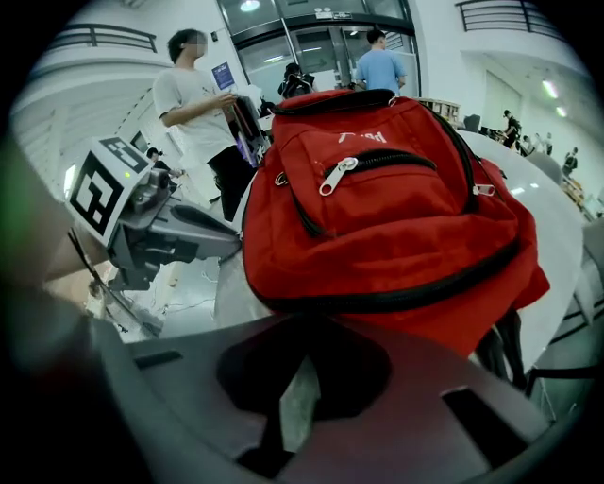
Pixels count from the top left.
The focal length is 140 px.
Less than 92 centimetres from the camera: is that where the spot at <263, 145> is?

No

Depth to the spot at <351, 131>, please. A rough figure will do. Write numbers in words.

Seventeen centimetres

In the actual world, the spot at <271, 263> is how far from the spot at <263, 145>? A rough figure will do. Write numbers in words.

Two hundred seventy-four centimetres

